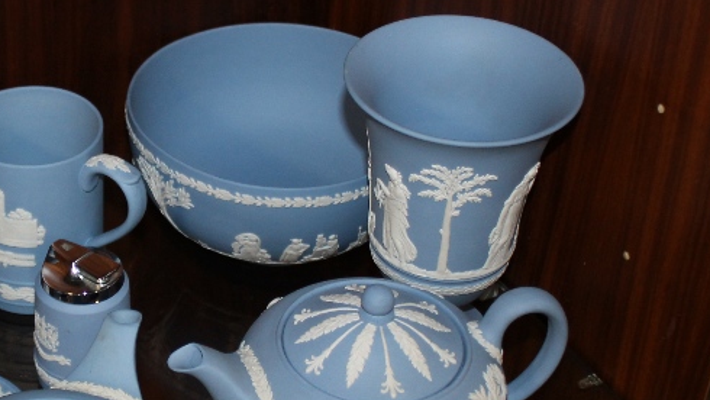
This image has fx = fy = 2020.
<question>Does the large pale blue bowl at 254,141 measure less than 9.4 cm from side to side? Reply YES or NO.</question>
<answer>NO.</answer>
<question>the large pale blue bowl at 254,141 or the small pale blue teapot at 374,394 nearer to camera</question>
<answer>The small pale blue teapot.</answer>
